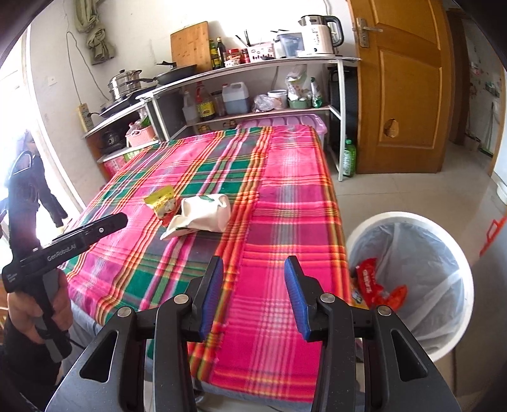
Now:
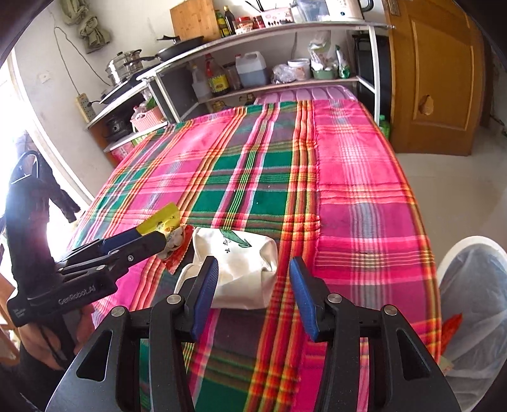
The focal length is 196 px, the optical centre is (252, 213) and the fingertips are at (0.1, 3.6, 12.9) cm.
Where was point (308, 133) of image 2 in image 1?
[264, 149]
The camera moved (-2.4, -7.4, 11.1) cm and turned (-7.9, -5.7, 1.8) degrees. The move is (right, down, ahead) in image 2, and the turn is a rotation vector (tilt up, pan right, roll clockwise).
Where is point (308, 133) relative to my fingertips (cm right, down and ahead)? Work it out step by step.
Same point in image 1: (264, 149)
Lens distortion: too large to triangulate
Depth by eye ~ 26.3 cm
Right of the camera ~ 8.3 cm
Down from the camera ~ -11.8 cm
Offset = (right, down, depth) - fingertips = (8.3, -11.8, 26.3) - (0.1, 3.6, 12.9) = (8.2, -15.4, 13.4) cm
Between the fingers? no
